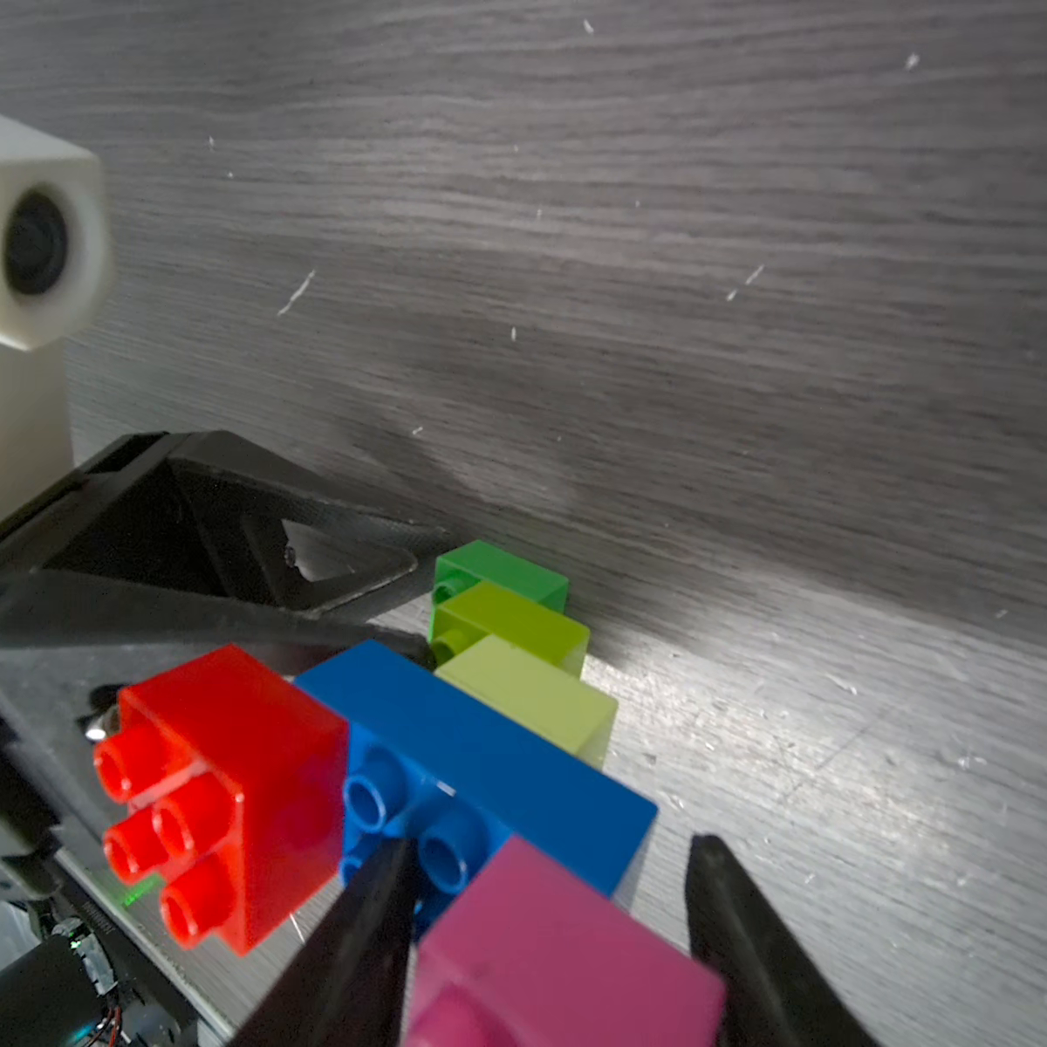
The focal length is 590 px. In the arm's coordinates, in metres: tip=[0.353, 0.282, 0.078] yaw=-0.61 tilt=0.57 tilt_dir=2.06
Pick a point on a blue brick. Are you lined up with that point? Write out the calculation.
Blue brick: pixel (468, 779)
Where the gripper would land: (698, 690)
Offset right in the image ≈ -0.012 m
Offset up in the image ≈ 0.016 m (measured parallel to the ground, though from here the point appears below the landing spot)
Image right, in the arm's axes = (cos(yaw), sin(yaw)) = (cos(-0.61), sin(-0.61)) = (0.820, -0.573)
Image up, in the arm's axes = (-sin(yaw), cos(yaw)) = (0.573, 0.820)
Move = offset right × image right + offset up × image up = -0.012 × (0.820, -0.573) + 0.016 × (0.573, 0.820) = (-0.001, 0.020) m
New position = tip + move = (0.353, 0.282) + (-0.001, 0.020) = (0.352, 0.302) m
Distance to move = √((-0.001)² + 0.020²) = 0.02002 m
Lined up (within 0.02 m)? 0.02002 ≥ 0.02, so no
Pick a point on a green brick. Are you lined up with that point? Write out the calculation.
Green brick: pixel (550, 703)
Where the gripper would land: (698, 690)
Offset right in the image ≈ -0.014 m
Offset up in the image ≈ 0.015 m (measured parallel to the ground, though from here the point appears below the landing spot)
Image right, in the arm's axes = (cos(yaw), sin(yaw)) = (cos(-0.61), sin(-0.61)) = (0.820, -0.573)
Image up, in the arm's axes = (-sin(yaw), cos(yaw)) = (0.573, 0.820)
Move = offset right × image right + offset up × image up = -0.014 × (0.820, -0.573) + 0.015 × (0.573, 0.820) = (-0.003, 0.020) m
New position = tip + move = (0.353, 0.282) + (-0.003, 0.020) = (0.350, 0.302) m
Distance to move = √((-0.003)² + 0.020²) = 0.02022 m
Lined up (within 0.02 m)? 0.02022 ≥ 0.02, so no
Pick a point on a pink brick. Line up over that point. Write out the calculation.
Pink brick: pixel (544, 968)
Where the gripper would land: (698, 690)
Offset right in the image ≈ 0.010 m (measured parallel to the ground, though from here the point appears left of the landing spot)
Offset up in the image ≈ 0.008 m (measured parallel to the ground, though from here the point appears below the landing spot)
Image right, in the arm's axes = (cos(yaw), sin(yaw)) = (cos(-0.61), sin(-0.61)) = (0.820, -0.573)
Image up, in the arm's axes = (-sin(yaw), cos(yaw)) = (0.573, 0.820)
Move = offset right × image right + offset up × image up = 0.010 × (0.820, -0.573) + 0.008 × (0.573, 0.820) = (0.013, 0.001) m
New position = tip + move = (0.353, 0.282) + (0.013, 0.001) = (0.366, 0.283) m
Distance to move = √(0.013² + 0.001²) = 0.013 m
Already lined up (within 0.02 m)? 0.013 < 0.02, so yes
